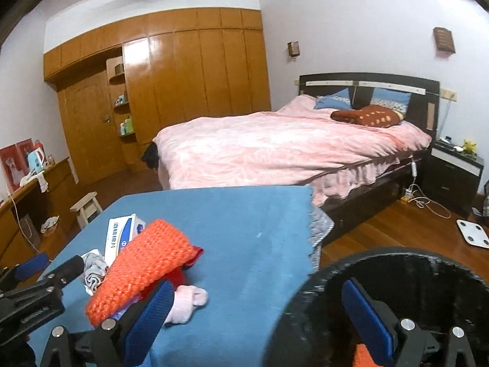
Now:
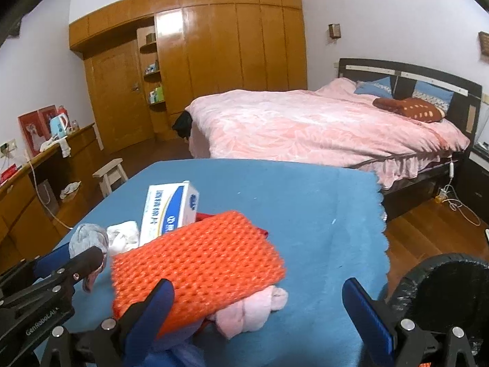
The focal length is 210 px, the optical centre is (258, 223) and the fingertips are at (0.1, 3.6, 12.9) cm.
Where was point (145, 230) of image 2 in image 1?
[107, 253]
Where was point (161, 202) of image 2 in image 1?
[117, 231]
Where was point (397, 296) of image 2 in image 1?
[304, 290]
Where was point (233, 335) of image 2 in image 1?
[166, 325]
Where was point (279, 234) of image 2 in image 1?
[213, 249]
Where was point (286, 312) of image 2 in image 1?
[210, 307]
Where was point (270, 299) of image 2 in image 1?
[191, 296]
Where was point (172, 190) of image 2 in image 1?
[124, 221]
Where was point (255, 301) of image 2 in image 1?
[180, 297]
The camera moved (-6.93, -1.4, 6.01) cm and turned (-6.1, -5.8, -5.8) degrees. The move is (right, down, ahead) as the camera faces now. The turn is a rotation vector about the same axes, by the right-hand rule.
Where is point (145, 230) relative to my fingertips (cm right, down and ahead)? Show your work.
Match in image 1: (107, 253)
Lens distortion: too large to triangulate
Depth by eye ≈ 20.7 cm
Right of the camera ≈ -12.5 cm
Down from the camera ≈ 0.7 cm
Offset = (right, down, depth) − fingertips = (-12.5, 0.7, 20.7) − (0.1, 3.6, 12.9) = (-12.6, -2.9, 7.8) cm
Between the fingers? no
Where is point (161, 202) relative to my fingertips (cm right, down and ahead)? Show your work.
Match in image 1: (117, 231)
Lens distortion: too large to triangulate
Depth by eye ≈ 21.3 cm
Right of the camera ≈ -10.8 cm
Down from the camera ≈ -2.4 cm
Offset = (right, down, depth) − fingertips = (-10.8, -2.4, 21.3) − (0.1, 3.6, 12.9) = (-10.9, -6.0, 8.4) cm
Between the fingers? no
